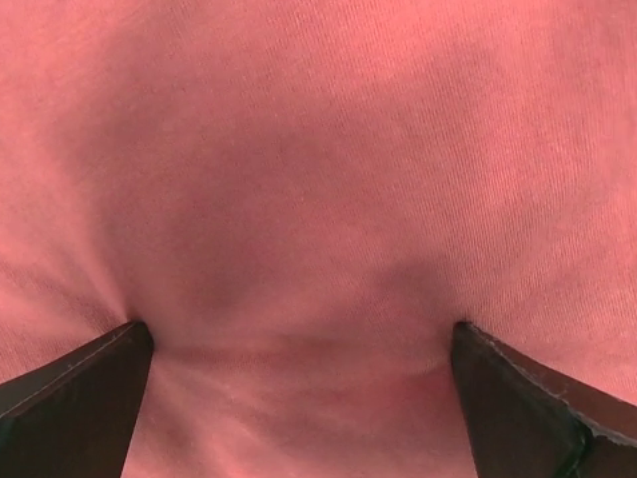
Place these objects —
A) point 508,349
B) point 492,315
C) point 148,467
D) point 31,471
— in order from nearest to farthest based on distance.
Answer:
point 31,471 < point 508,349 < point 492,315 < point 148,467

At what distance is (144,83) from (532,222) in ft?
0.33

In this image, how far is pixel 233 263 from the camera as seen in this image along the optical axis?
0.14 meters

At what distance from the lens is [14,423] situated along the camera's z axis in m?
0.08

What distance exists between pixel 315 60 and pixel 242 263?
0.176 feet

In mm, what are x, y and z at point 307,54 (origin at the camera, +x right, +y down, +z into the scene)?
(-2, -42, 119)

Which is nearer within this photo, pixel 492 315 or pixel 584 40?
pixel 584 40

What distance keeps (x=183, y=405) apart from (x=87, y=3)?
0.367 ft

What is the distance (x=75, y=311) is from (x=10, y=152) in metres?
0.05

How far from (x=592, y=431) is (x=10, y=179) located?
13.9cm

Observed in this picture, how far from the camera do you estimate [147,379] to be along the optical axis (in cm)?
14.4

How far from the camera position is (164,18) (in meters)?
0.12

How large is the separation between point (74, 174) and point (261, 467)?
10.3 centimetres

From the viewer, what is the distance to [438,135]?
0.402ft

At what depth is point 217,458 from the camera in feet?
0.54

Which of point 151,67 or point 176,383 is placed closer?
point 151,67

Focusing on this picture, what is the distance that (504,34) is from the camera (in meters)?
0.12

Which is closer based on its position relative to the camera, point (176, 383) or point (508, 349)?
point (508, 349)

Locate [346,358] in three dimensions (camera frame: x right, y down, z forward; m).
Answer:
(0.008, 0.034, 0.147)

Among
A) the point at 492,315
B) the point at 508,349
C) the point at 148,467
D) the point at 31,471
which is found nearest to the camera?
the point at 31,471

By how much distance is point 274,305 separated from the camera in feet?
0.46

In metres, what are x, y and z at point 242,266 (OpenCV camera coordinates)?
(-0.020, 0.007, 0.137)

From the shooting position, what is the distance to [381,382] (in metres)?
0.15
